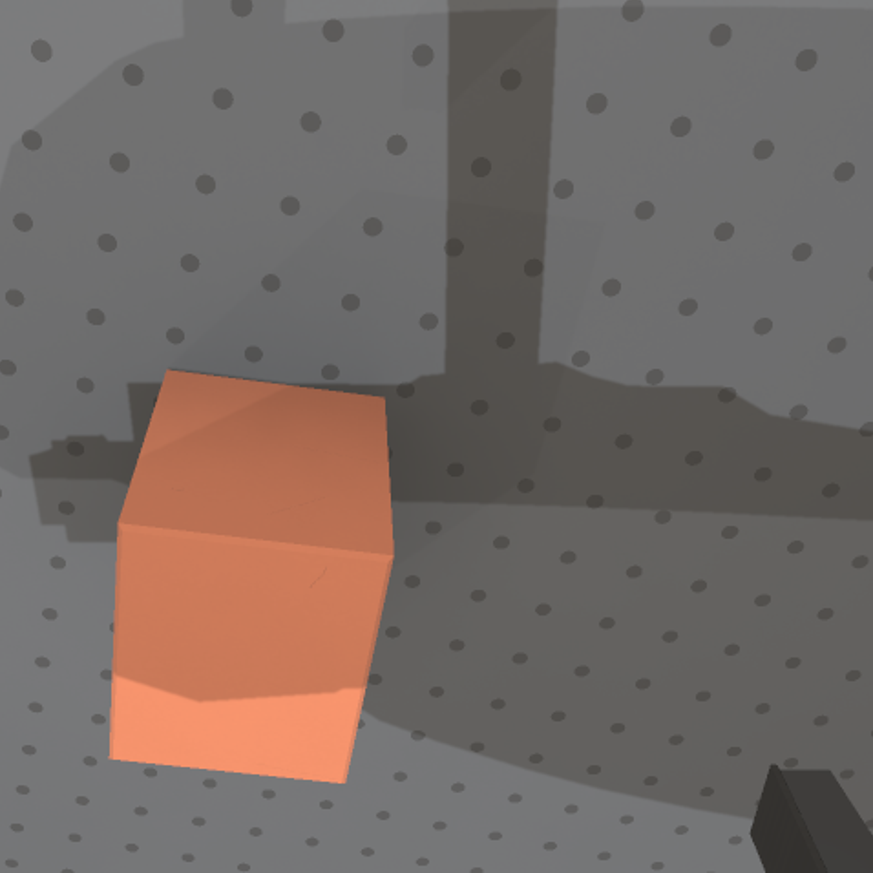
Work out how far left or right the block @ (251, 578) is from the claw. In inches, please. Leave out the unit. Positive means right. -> -0.5
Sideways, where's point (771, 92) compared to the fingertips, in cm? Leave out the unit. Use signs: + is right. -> 6.9
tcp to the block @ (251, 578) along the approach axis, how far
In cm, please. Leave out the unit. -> 3.9
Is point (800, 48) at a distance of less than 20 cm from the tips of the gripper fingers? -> Yes.
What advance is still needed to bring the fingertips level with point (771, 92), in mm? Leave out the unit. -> 87
